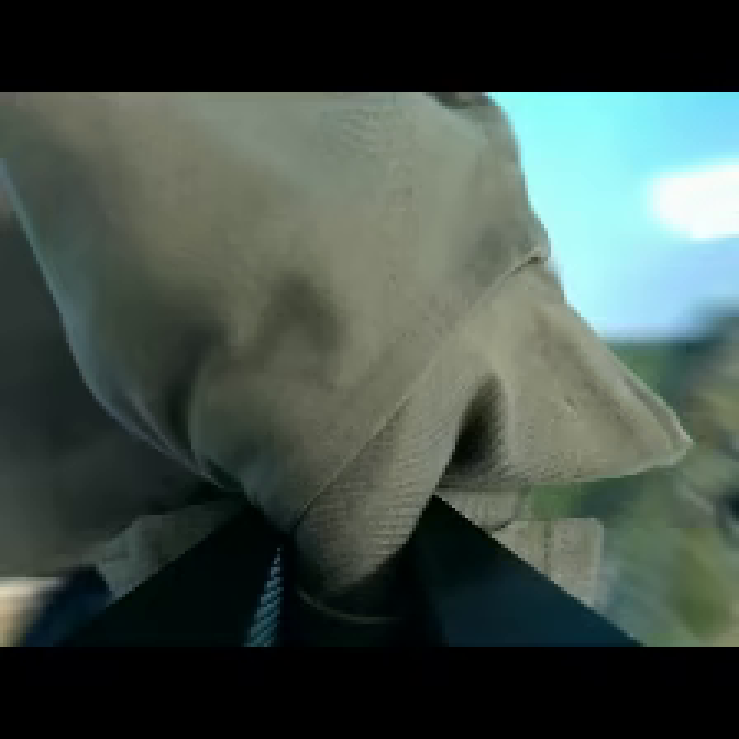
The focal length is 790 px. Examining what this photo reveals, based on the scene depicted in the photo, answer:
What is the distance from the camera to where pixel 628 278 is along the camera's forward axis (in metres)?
0.329

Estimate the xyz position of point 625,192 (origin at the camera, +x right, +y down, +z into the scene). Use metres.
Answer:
(0.117, -0.079, 0.329)

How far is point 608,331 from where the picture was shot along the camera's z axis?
0.324m

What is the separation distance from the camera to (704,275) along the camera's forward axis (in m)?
0.346

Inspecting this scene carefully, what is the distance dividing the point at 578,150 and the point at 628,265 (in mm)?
52

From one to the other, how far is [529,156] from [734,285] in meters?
0.118

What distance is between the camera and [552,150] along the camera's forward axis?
12.40 inches

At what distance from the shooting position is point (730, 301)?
35.2 centimetres

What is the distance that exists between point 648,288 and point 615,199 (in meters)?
0.040

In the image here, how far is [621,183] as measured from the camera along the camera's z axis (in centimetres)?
32.9

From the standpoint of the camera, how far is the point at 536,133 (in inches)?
12.29

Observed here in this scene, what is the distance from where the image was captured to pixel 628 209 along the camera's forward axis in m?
0.330

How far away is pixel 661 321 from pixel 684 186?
60 mm

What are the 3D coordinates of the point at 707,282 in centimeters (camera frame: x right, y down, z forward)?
(15.9, -4.4, 34.7)

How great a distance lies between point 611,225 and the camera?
12.83 inches

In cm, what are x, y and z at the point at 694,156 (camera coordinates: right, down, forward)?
(15.2, -9.8, 34.5)
